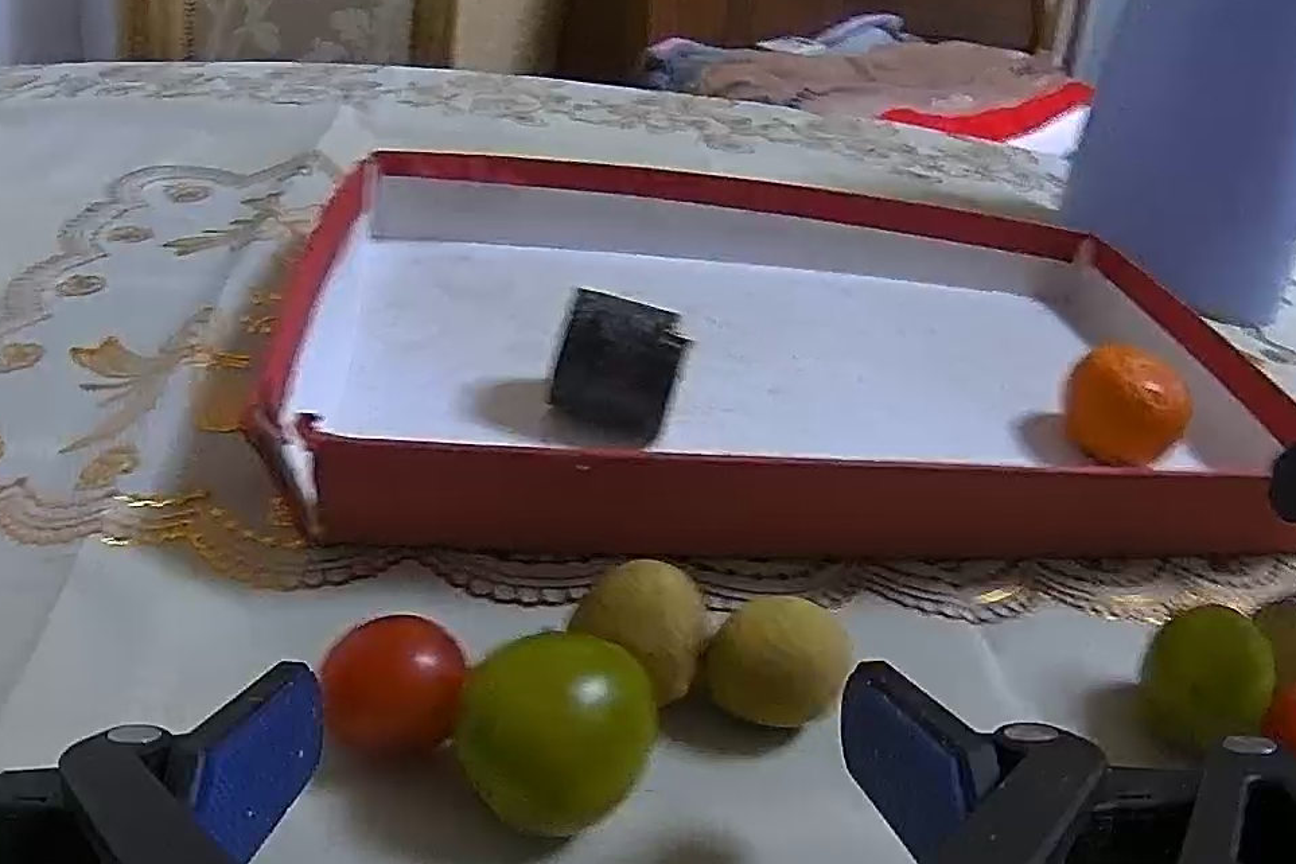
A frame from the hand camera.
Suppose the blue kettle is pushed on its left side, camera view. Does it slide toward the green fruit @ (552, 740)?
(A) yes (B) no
B
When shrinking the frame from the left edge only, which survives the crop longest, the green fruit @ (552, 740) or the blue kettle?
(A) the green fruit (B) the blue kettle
B
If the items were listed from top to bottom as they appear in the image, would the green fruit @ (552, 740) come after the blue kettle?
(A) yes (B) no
A
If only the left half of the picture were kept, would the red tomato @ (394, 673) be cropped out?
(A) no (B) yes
A
